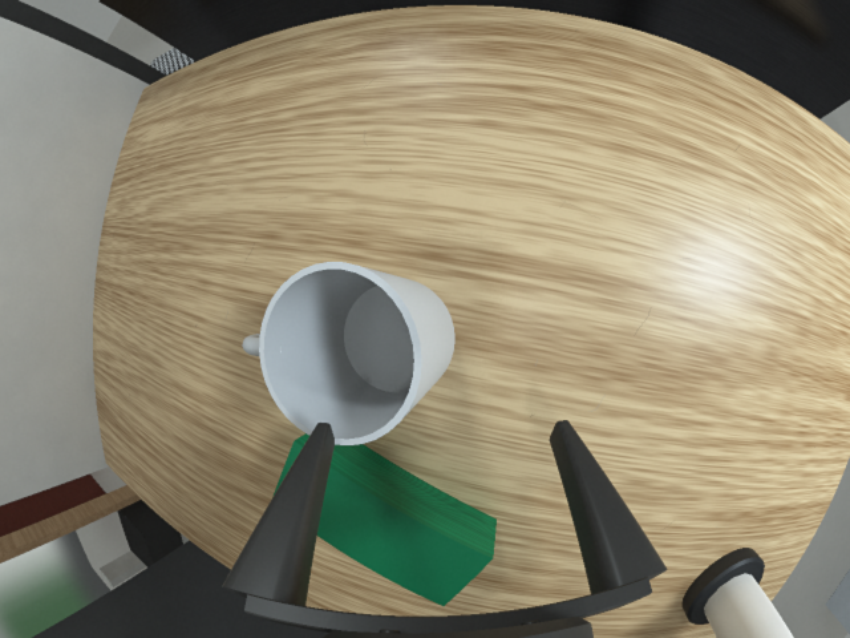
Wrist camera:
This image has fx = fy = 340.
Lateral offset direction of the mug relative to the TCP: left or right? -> left
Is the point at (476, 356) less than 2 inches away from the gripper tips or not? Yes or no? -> no
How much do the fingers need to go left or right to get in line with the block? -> left: 0.9 inches
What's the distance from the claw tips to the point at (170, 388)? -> approximately 12.7 inches
